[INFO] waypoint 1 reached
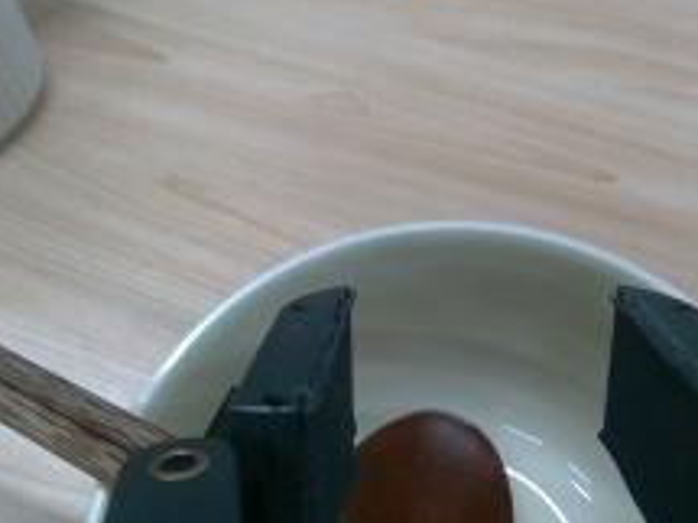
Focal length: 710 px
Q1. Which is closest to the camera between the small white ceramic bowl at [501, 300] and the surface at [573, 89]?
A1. the small white ceramic bowl at [501, 300]

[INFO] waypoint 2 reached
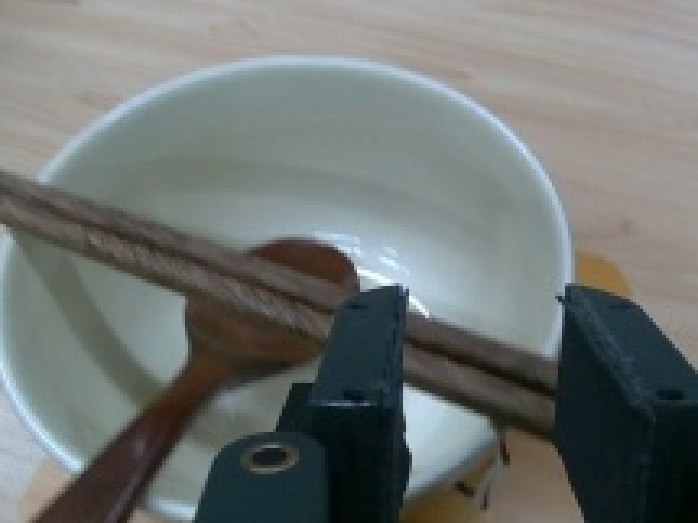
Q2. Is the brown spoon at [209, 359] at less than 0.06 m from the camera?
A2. no

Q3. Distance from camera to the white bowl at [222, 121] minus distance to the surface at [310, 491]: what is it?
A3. 0.128 m

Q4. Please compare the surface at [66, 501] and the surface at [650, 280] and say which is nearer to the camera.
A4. the surface at [66, 501]

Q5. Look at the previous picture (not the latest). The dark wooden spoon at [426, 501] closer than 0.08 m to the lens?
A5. no

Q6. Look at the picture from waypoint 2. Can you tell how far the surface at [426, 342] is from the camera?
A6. 0.115 m

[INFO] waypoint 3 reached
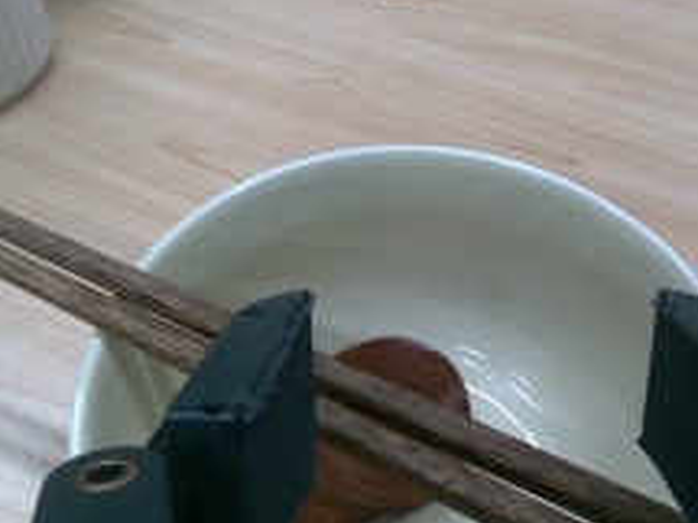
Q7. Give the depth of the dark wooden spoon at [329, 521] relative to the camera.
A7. 0.116 m

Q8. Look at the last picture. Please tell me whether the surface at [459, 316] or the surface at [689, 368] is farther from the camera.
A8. the surface at [459, 316]

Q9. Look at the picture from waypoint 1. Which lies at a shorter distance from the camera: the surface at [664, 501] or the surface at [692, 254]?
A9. the surface at [664, 501]

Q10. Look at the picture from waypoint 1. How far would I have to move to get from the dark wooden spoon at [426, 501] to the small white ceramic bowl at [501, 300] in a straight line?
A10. 0.047 m

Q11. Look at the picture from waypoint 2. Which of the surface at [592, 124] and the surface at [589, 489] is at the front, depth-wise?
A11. the surface at [589, 489]

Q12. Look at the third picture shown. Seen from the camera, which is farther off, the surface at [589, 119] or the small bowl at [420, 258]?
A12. the surface at [589, 119]

